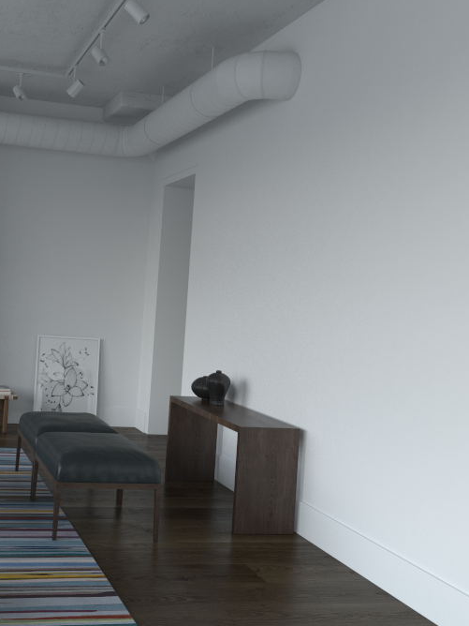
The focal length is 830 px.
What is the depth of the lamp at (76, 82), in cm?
667.8
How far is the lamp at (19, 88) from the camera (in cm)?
699.4
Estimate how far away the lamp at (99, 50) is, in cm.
574.3
